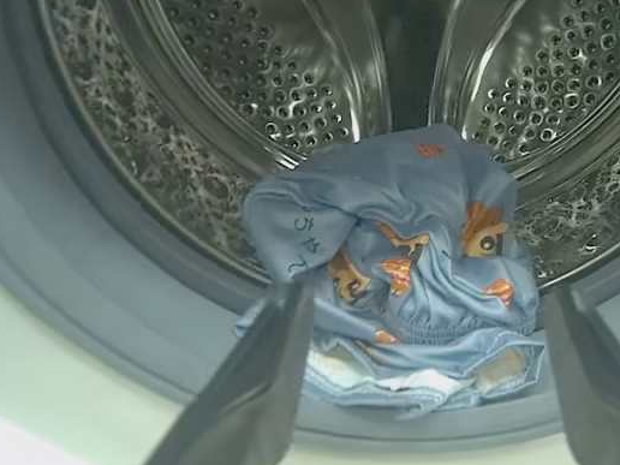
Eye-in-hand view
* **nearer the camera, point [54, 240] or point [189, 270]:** Point [54, 240].
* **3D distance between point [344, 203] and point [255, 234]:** 49 mm.
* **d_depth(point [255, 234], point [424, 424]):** 42 mm.
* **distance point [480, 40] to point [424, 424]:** 352 mm.
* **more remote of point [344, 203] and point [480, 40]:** Point [480, 40].
